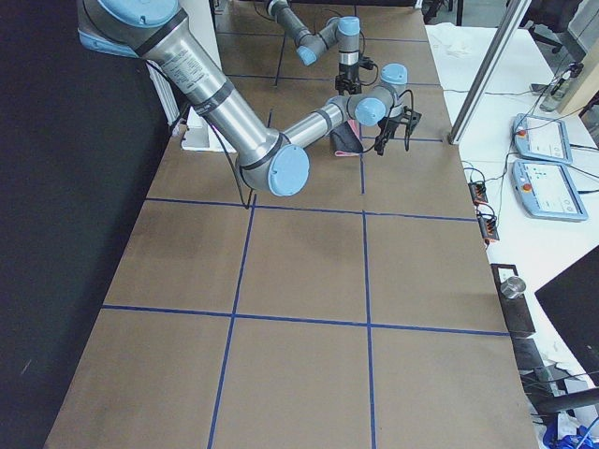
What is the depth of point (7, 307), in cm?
79.8
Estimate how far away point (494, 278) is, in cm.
111.2
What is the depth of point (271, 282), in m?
1.09
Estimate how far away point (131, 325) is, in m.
1.01
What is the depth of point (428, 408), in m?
0.88
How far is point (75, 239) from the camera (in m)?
1.03
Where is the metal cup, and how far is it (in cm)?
(510, 288), 107.9 cm
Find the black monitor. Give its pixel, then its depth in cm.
(570, 300), 88.2 cm
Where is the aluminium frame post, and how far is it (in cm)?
(514, 18), 101.7 cm
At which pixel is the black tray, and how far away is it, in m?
(516, 311), 1.069 m
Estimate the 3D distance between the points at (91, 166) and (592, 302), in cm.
140.8
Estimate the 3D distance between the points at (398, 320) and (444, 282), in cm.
20.1
